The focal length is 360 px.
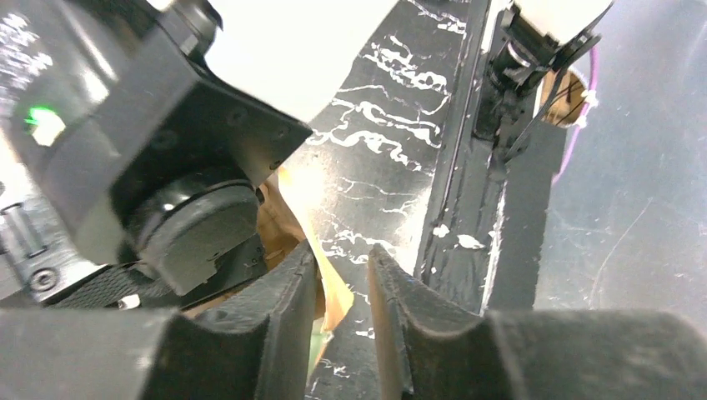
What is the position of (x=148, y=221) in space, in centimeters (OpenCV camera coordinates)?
(-4.8, 0.4, 8.7)

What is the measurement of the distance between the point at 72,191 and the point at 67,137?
12 millimetres

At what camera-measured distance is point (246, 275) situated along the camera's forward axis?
0.250 metres

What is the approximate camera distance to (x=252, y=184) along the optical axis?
0.104 metres

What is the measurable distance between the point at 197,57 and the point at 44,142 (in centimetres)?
4.2

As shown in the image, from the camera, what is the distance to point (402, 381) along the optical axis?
6.0 cm

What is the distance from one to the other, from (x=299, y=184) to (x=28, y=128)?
0.342 meters

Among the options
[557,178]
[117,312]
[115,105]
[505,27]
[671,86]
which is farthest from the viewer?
[671,86]

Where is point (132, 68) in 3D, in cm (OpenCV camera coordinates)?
(-4.3, -2.7, 7.2)

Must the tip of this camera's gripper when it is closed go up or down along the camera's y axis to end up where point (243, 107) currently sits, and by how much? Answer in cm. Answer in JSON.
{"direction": "up", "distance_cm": 4.0}

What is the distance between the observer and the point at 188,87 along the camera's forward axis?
0.070 m

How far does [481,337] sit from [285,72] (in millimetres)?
73

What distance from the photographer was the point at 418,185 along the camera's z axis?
0.428 m

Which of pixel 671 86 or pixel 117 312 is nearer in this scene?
pixel 117 312

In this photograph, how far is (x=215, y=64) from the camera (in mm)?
72

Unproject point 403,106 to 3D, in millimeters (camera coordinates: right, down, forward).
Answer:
(71, -123, 455)

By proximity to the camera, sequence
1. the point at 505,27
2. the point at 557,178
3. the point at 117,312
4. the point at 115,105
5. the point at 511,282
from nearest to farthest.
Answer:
the point at 117,312 → the point at 115,105 → the point at 505,27 → the point at 511,282 → the point at 557,178

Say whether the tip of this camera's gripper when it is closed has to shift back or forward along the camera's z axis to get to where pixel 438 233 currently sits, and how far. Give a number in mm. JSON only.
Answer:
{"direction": "forward", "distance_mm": 264}

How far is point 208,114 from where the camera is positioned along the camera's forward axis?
7.8 centimetres

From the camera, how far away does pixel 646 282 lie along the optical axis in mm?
407

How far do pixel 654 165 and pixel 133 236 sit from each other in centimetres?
56.9

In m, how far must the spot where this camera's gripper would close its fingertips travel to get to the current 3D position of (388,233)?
0.267

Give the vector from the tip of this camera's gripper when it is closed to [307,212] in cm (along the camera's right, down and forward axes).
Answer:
(-4.3, -0.7, 26.5)

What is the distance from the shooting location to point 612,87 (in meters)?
0.474

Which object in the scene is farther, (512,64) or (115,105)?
(512,64)

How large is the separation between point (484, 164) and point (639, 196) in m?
0.194

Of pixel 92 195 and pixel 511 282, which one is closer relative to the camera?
pixel 92 195
